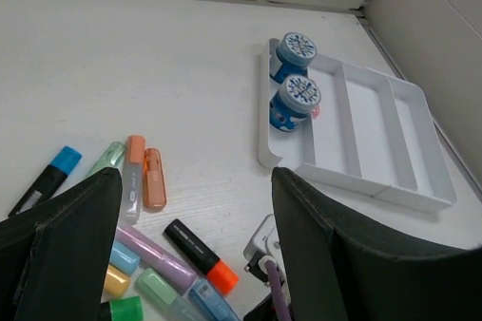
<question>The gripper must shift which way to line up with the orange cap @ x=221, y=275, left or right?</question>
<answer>right</answer>
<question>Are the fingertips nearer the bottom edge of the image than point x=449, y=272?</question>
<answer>no</answer>
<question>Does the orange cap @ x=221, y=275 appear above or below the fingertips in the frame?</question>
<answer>below</answer>
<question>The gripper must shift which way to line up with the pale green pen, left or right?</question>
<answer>left</answer>
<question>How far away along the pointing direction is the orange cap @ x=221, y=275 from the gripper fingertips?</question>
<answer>around 6.0 centimeters</answer>
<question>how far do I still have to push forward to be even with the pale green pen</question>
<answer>around 19.3 centimeters</answer>
